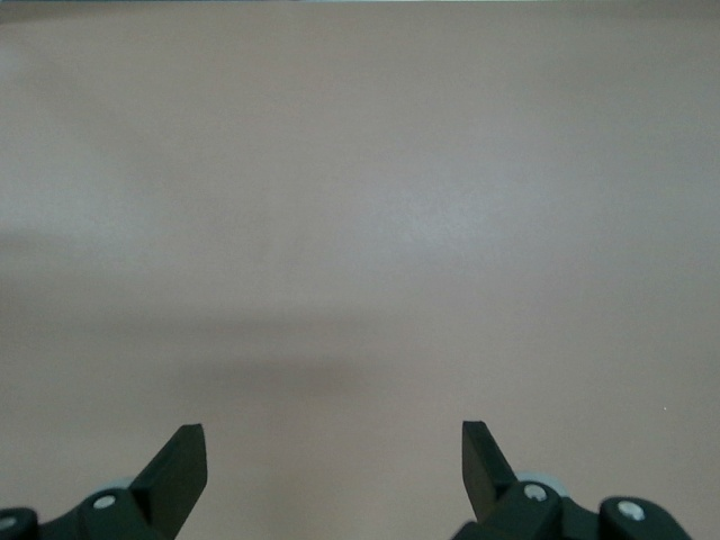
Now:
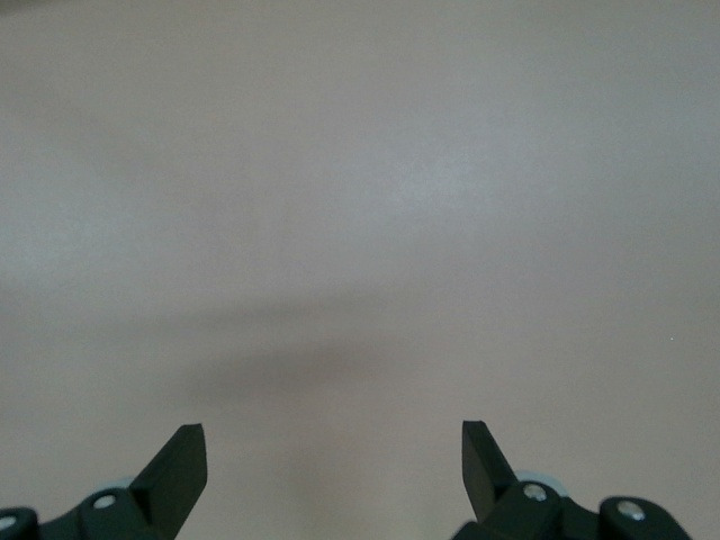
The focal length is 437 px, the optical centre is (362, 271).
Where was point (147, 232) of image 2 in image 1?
[160, 240]
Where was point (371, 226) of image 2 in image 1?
[380, 262]
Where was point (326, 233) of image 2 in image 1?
[335, 263]
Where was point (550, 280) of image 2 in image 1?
[550, 336]
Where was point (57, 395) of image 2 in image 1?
[45, 391]
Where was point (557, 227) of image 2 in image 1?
[562, 285]
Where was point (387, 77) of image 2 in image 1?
[413, 120]
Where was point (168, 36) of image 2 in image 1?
[207, 57]
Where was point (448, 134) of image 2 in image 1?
[465, 182]
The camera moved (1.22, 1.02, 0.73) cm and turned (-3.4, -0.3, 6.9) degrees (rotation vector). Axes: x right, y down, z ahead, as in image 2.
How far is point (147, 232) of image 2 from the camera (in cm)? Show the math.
In image 1: (160, 240)
Lens distortion: small
Corrected for the turn = (160, 240) rotated by (3.4, 0.3, -6.9) degrees = (158, 238)
Shift in x = 158 - 147 = 11 px
Pixels from centre = 158 - 362 = -204 px
Depth = (focal length * move right - pixels from centre * move ahead) / shift = (437 * 1.22 - (-204) * 0.73) / 11 = (533.14 - (-148.92)) / 11 = 682.06 / 11 = 62.0 cm
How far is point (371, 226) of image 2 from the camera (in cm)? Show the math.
In image 1: (380, 262)
Lens distortion: small
Corrected for the turn = (380, 262) rotated by (3.4, 0.3, -6.9) degrees = (380, 234)
Shift in x = 380 - 371 = 9 px, too small to triangulate
Depth by eye ~ 62.1 cm
